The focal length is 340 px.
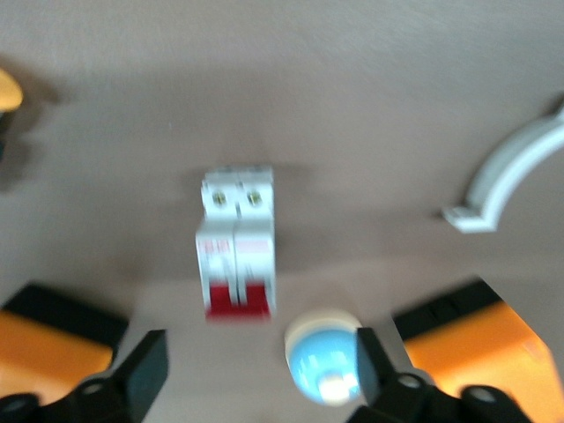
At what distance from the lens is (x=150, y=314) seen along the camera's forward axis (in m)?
0.256

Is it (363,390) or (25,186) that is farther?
(25,186)

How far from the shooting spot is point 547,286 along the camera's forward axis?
25.1 centimetres

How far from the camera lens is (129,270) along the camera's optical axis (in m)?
0.240

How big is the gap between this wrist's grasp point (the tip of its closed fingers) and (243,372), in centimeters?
14.0

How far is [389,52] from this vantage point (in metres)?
0.186

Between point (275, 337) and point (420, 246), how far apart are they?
0.426 feet

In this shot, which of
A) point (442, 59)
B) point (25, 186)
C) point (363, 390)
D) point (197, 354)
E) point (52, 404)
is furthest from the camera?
point (197, 354)

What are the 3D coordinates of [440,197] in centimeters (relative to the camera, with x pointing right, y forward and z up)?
(10.2, 22.1, 1.0)

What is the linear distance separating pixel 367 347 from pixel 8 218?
0.238 metres

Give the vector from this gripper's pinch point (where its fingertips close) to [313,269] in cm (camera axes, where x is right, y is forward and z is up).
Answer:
(3.1, 7.8, 2.0)

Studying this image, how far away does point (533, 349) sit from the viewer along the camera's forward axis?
0.194 metres

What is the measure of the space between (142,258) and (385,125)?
0.600ft

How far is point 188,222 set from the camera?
0.741 ft

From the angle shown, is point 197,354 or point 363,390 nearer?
point 363,390

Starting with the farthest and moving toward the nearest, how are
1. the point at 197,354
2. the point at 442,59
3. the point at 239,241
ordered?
the point at 197,354, the point at 442,59, the point at 239,241

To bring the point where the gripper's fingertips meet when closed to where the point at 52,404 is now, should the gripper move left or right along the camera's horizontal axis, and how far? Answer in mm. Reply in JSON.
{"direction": "left", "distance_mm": 62}

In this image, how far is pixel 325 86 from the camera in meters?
0.193

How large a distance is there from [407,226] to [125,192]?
186 millimetres

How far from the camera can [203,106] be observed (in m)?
0.196

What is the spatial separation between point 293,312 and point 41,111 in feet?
0.683

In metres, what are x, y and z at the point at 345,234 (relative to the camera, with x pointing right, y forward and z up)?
(0.042, 0.231, -0.015)

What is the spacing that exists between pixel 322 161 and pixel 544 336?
0.234 metres

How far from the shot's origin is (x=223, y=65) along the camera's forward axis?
188 millimetres

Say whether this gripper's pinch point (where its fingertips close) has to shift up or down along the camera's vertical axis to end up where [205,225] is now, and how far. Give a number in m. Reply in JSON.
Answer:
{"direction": "up", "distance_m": 0.054}

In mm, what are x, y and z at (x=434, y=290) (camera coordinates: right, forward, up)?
(111, 250, -57)
